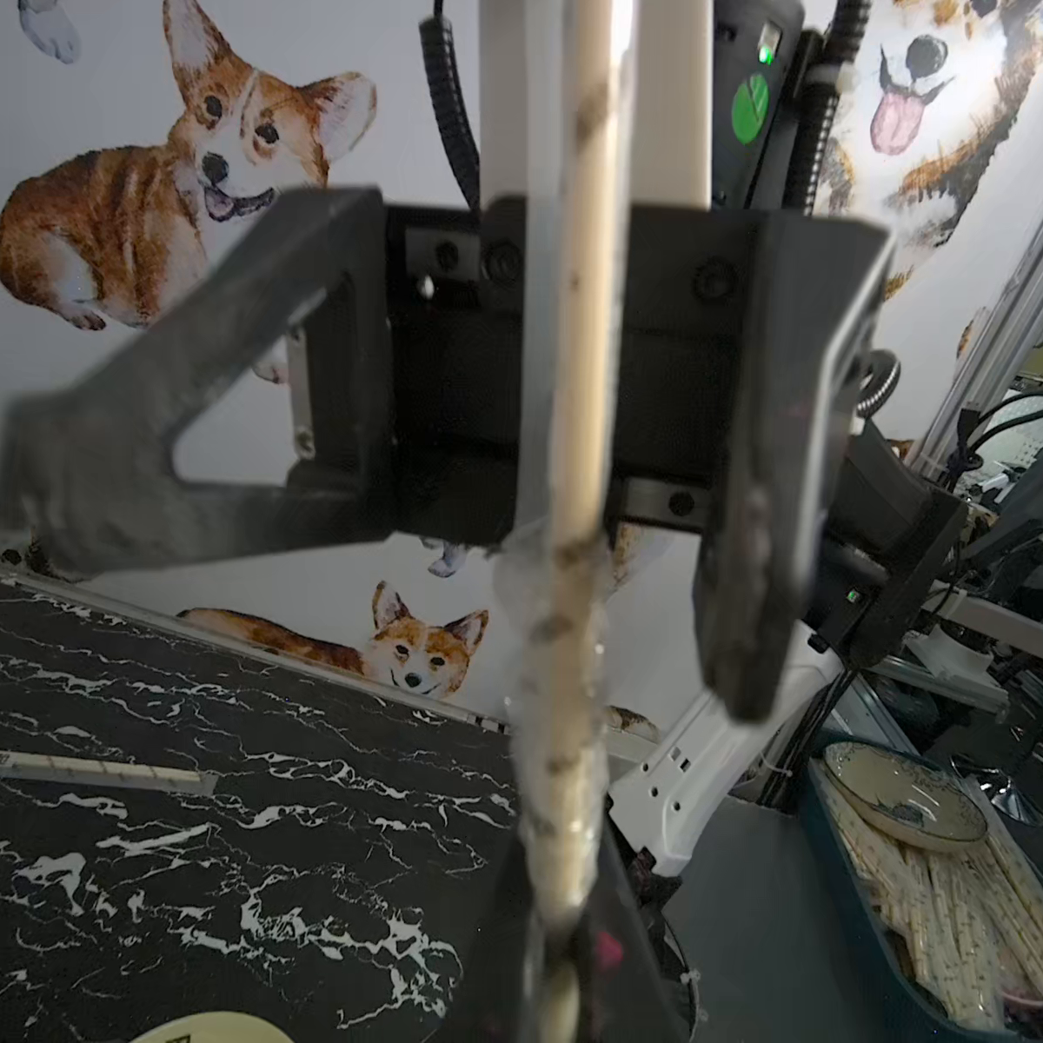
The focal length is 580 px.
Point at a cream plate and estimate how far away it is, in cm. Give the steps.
Location: (911, 801)
Edge pixels: (829, 769), (986, 830)
Span in the image = √((986 - 829)² + (830 - 769)²) = 168 px
Physical span ≈ 18.6 cm
Depth = focal length × physical span / span in the image = 580 × 18.6 / 168 = 64.2 cm
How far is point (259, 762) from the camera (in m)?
0.55
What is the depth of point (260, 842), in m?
0.49
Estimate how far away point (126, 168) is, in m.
0.58
